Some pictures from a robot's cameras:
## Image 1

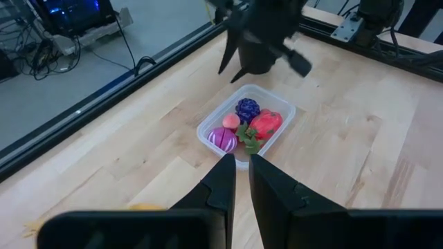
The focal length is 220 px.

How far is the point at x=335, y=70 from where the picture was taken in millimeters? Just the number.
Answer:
581
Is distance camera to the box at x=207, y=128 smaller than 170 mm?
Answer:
no
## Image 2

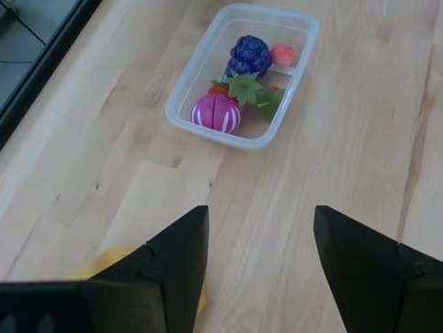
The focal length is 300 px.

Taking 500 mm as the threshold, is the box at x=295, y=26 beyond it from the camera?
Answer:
no
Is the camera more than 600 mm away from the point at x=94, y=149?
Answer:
no
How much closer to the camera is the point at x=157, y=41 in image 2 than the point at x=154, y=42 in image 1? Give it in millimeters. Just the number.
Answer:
1817
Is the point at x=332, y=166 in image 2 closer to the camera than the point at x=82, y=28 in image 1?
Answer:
yes
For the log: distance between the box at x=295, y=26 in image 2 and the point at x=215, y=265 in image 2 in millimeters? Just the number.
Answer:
273
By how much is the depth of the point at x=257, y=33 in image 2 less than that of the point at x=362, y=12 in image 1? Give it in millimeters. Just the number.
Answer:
208
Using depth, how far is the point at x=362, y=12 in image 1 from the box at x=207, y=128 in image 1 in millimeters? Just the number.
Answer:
512
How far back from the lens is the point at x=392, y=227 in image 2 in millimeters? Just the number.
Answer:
269
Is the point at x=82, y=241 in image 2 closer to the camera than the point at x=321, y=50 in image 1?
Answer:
yes
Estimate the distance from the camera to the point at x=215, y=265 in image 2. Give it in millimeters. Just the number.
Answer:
293
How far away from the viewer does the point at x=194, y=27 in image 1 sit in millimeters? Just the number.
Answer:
2433
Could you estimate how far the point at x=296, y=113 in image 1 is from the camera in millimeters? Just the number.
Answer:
488
